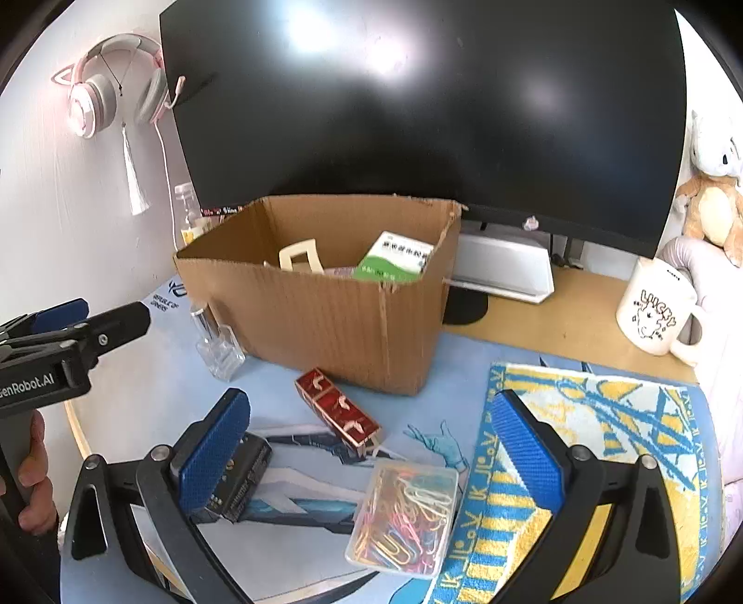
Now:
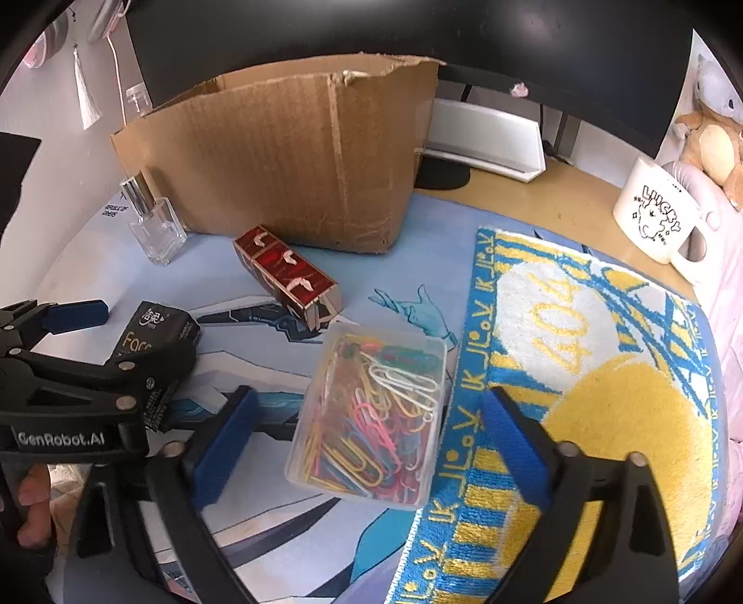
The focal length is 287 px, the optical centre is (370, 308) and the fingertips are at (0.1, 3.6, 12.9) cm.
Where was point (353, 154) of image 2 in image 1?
[395, 336]
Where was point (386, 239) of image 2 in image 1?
[417, 387]
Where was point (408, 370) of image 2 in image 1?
[430, 489]
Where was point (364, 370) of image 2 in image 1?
[401, 491]
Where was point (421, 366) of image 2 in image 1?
[440, 485]
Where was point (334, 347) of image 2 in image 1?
[379, 474]
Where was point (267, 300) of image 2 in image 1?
[323, 430]
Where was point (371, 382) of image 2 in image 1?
[405, 499]
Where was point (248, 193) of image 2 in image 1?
[307, 345]
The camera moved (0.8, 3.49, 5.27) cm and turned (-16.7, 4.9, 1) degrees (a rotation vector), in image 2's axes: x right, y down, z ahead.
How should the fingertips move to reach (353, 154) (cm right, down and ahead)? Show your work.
In image 1: (395, 336)
Lens distortion: too large to triangulate
Depth ≈ 11.3 cm
Right of the camera ≈ -0.8 cm
Down from the camera ≈ -6.8 cm
Offset = (right, down, depth) − fingertips = (-0.8, -6.8, 11.3) − (0.1, 3.6, 12.9) = (-0.9, -10.4, -1.6) cm
Between the fingers? no
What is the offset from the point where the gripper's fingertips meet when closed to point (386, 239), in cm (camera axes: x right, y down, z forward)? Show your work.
In image 1: (417, 387)
Lens distortion: small
With the camera's turn undone = (417, 387) rotated by (16.7, -4.9, -1) degrees = (391, 300)
Parallax in y = 300 − 239 = 61 px
Pixels from centre = 300 − 308 = -8 px
Depth = (focal length × move down − pixels from centre × move ahead) ÷ parallax = (287 × 3.49 − (-8) × 5.27) ÷ 61 = (1001.63 − (-42.16)) ÷ 61 = 1043.79 ÷ 61 = 17.1 cm
Right of the camera = (x − centre x) × depth ÷ focal length = (386 − 370) × 17.1 ÷ 287 = 1.0 cm
Down from the camera = (y − centre y) × depth ÷ focal length = (239 − 308) × 17.1 ÷ 287 = -4.1 cm
Offset = (right, down, depth) − fingertips = (1.0, -4.1, 17.1) − (0.1, 3.6, 12.9) = (0.9, -7.7, 4.2) cm
Between the fingers? no
